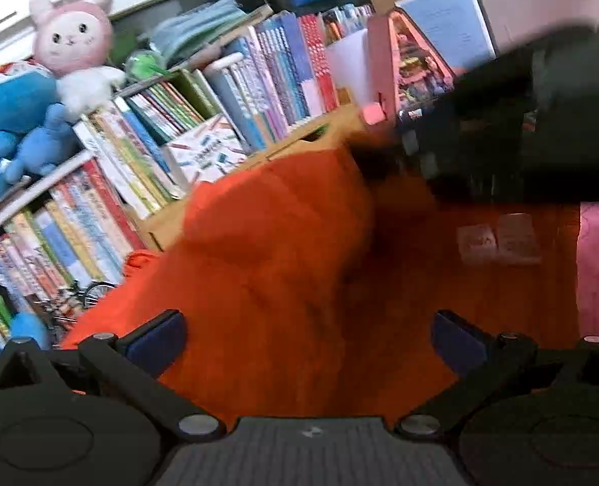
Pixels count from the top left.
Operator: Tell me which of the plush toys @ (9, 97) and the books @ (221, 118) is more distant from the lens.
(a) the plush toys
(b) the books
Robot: b
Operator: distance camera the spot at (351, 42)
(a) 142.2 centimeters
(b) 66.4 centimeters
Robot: b
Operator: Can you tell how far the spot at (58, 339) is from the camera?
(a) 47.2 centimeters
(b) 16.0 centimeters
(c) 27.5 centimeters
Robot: a
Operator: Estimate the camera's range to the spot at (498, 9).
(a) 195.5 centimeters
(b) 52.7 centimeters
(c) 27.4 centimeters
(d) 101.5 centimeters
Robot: b
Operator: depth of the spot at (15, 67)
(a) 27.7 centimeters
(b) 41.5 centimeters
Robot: b
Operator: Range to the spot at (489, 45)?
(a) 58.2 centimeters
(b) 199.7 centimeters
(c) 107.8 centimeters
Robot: a
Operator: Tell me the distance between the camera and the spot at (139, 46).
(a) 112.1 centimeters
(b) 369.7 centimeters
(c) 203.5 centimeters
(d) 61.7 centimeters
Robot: d
